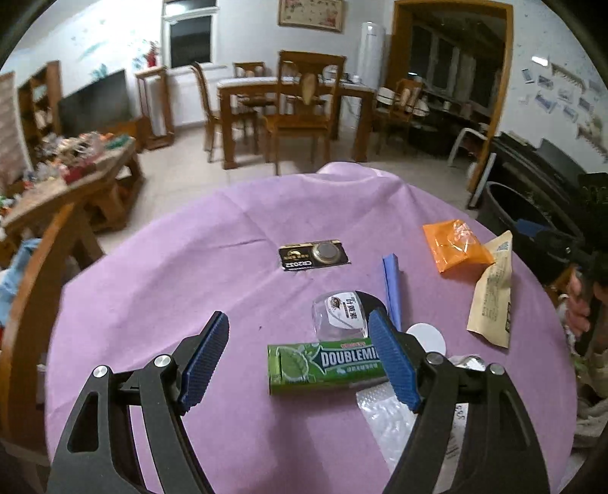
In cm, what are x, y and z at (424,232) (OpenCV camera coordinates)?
(13.4, -1.7, 23.7)

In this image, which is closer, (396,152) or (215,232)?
(215,232)

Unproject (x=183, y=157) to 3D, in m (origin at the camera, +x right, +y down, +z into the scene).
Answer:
(-1.293, -0.979, 2.173)

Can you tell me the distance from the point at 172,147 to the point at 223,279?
298.1cm

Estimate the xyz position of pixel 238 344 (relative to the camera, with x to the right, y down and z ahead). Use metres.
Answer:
(-0.043, 0.064, 0.141)

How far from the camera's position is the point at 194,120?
9.117 ft

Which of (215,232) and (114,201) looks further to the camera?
(114,201)

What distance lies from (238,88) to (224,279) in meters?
1.854

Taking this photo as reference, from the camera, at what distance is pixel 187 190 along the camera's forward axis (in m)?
1.667

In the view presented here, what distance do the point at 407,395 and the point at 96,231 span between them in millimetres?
1963

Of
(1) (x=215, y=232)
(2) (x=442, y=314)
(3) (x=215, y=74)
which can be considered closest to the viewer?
(2) (x=442, y=314)

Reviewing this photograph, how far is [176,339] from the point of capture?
13.5cm

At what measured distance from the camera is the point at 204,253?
0.189m

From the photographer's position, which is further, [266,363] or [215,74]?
[215,74]

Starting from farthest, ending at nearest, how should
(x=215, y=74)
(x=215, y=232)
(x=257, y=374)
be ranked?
1. (x=215, y=74)
2. (x=215, y=232)
3. (x=257, y=374)

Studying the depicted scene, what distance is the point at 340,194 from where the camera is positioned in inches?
10.37

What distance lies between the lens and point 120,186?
59.15 inches

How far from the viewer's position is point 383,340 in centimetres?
9.3

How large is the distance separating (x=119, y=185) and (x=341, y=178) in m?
2.068

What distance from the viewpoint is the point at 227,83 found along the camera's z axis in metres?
1.502

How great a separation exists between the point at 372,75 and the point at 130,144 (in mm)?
3289

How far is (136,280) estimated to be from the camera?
0.524 feet

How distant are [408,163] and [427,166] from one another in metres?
0.280
